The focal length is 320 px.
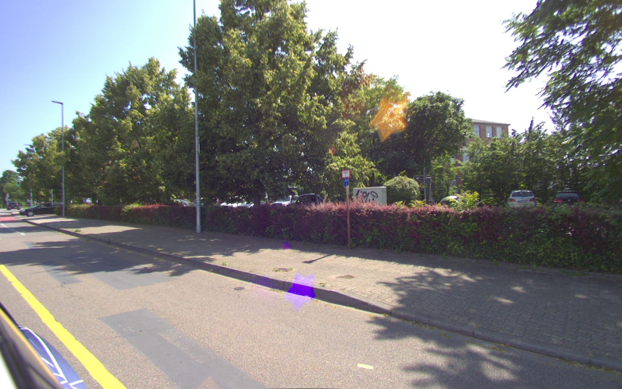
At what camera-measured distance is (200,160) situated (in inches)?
548

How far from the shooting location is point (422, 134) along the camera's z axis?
22.0 meters

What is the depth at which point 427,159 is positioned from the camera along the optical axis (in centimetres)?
2031

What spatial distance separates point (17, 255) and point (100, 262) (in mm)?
3248

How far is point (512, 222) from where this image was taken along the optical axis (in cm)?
625

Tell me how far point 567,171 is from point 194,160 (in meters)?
24.5

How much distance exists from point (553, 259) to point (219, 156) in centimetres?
1069

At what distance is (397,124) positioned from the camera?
20.1 metres

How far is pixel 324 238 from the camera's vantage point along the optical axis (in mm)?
9160

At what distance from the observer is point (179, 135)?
46.2ft

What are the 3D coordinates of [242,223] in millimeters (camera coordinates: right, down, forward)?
(-2281, 1045, 11526)

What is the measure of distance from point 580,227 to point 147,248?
10433 mm

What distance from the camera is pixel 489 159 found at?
28.7 m

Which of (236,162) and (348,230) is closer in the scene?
(348,230)

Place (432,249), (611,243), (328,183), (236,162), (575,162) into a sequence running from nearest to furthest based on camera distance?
(611,243) → (432,249) → (236,162) → (328,183) → (575,162)

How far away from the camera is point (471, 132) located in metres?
22.5

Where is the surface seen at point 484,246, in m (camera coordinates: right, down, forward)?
(3.63, 1.06, 6.57)

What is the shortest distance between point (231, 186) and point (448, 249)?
913cm

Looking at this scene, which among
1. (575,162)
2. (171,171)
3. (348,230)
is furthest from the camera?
(575,162)

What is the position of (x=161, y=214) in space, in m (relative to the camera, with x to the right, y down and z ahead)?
(-7.04, 0.98, 15.74)

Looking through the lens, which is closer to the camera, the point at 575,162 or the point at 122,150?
the point at 122,150

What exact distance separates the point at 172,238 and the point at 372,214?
7571 mm
